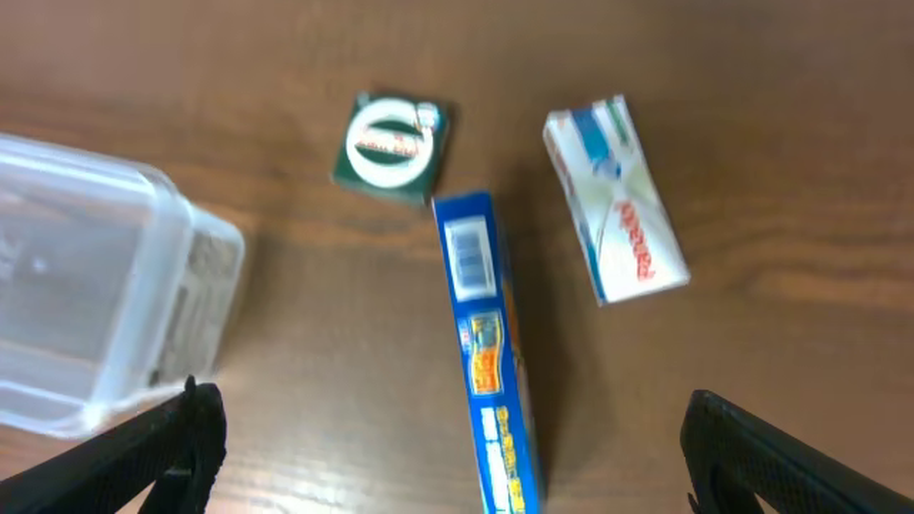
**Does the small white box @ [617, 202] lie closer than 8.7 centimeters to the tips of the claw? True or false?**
false

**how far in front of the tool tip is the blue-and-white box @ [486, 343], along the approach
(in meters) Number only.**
0.095

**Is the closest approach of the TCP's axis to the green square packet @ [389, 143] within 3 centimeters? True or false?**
false

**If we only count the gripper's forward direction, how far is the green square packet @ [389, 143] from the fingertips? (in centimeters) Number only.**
23.4

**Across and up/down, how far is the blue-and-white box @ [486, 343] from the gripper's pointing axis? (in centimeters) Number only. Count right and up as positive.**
(1.4, -4.7)

